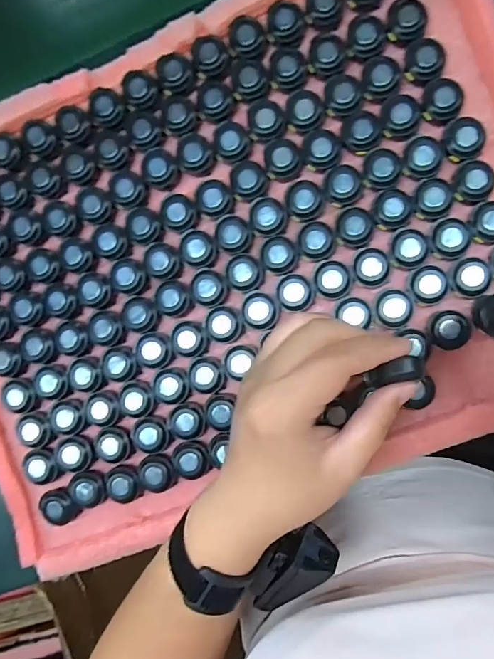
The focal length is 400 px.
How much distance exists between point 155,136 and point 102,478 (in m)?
0.277

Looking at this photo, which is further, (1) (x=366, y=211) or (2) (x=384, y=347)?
(1) (x=366, y=211)

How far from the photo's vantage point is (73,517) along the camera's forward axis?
1.167 feet

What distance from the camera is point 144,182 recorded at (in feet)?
1.149

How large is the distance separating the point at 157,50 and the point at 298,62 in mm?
120

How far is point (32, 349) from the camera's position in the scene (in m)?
0.371

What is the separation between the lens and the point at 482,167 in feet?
0.878

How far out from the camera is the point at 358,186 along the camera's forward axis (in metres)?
0.298

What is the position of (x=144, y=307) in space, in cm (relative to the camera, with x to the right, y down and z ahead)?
(-7.5, -1.5, 34.6)

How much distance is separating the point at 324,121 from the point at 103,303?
8.93 inches

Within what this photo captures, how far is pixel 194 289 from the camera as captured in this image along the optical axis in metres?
0.332

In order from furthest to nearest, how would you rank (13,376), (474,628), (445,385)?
(13,376) > (445,385) > (474,628)

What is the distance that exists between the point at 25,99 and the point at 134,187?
12.5 cm

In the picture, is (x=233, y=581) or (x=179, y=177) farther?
(x=179, y=177)

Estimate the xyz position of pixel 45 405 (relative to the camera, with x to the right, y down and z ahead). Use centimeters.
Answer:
(-16.1, 6.7, 37.8)

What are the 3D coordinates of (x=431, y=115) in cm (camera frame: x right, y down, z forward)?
(13.9, -15.6, 28.5)

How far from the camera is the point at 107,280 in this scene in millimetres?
356

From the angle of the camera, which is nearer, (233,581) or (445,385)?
(233,581)

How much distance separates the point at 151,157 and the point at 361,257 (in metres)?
0.181

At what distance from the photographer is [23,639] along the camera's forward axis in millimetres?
620

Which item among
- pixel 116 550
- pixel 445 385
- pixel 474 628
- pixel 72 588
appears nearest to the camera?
pixel 474 628

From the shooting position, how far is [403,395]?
18.7cm

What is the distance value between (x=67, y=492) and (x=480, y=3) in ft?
1.592
